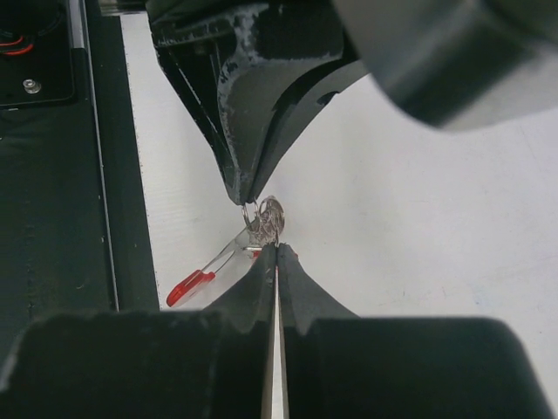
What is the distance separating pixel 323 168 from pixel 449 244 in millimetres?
154

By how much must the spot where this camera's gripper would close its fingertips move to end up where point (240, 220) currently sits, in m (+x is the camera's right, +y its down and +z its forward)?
(-0.036, -0.011, 0.176)

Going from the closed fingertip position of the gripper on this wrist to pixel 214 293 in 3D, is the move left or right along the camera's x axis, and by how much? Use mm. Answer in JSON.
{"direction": "left", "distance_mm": 56}

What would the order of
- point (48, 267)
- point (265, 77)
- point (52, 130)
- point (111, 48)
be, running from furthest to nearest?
1. point (111, 48)
2. point (52, 130)
3. point (48, 267)
4. point (265, 77)

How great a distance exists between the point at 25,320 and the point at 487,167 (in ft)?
1.570

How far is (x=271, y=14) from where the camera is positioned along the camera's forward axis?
6.2cm

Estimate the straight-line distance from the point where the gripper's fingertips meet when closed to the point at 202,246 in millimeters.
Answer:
178

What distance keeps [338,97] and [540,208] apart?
262 mm

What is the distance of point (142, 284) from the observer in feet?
0.976

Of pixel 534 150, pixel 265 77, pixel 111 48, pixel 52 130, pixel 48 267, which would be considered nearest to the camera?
pixel 265 77

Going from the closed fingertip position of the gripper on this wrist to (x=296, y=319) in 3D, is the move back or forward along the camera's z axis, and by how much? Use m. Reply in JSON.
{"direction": "back", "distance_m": 0.077}

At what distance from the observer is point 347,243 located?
1.101 ft

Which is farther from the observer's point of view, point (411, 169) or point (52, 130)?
point (411, 169)

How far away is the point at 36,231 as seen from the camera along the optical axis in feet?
0.950

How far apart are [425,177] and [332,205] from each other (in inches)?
4.45

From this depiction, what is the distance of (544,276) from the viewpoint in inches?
14.17

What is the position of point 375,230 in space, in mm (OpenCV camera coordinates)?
(97, 16, 344)

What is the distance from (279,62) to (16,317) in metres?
0.312

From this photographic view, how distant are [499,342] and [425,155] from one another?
38.2 cm

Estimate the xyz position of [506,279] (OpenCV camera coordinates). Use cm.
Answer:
(23.6, 6.9, 35.2)

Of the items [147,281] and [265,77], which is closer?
[265,77]

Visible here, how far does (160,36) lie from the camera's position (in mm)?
117

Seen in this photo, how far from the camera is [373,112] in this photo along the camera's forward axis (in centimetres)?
38.4

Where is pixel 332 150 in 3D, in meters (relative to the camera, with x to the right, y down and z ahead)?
(0.056, -0.067, 0.362)

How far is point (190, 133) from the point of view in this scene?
0.343 m

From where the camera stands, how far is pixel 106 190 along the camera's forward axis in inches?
12.41
